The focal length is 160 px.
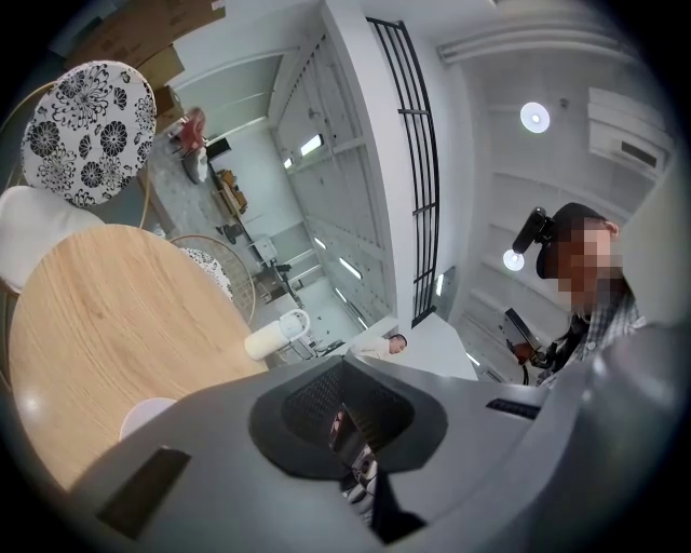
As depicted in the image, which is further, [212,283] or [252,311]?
[252,311]

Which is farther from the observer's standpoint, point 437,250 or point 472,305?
point 472,305

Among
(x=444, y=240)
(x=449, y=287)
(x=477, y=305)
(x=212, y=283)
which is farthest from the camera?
(x=449, y=287)

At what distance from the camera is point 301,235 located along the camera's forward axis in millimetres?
6042

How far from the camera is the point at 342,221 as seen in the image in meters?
3.68

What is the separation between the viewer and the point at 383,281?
10.949ft

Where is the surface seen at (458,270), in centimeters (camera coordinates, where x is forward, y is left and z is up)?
(380.3, -308.6, 15.0)

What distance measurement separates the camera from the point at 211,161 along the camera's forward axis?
3.42 m

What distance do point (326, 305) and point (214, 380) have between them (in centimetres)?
568.6

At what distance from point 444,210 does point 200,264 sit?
136.95 inches

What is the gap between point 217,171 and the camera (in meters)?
3.77

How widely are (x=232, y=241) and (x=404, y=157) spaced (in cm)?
434.4

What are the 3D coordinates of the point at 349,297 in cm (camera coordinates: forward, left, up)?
(549.0, -24.1, -72.7)

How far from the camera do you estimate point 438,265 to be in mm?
3440

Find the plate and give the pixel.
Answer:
(146, 416)

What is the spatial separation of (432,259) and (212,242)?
11.706ft

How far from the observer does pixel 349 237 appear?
143.23 inches

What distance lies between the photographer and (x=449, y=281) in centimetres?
423.1
